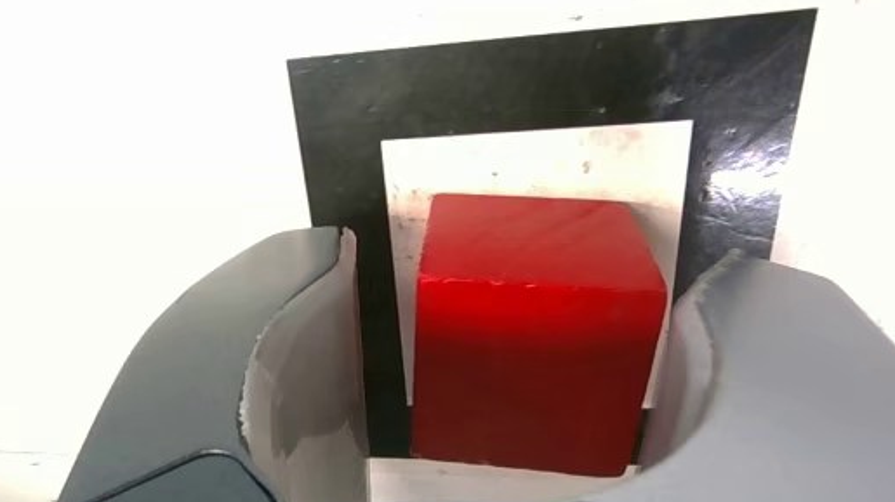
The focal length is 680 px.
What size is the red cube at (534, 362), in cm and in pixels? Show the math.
True size ≈ 5.5 cm
Opposite edges: (524, 466), (551, 198)
Size in pixels = √((551 − 524)² + (466 − 198)²) = 269 px
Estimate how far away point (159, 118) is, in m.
0.151
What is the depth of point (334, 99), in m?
0.142
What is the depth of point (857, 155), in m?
0.129
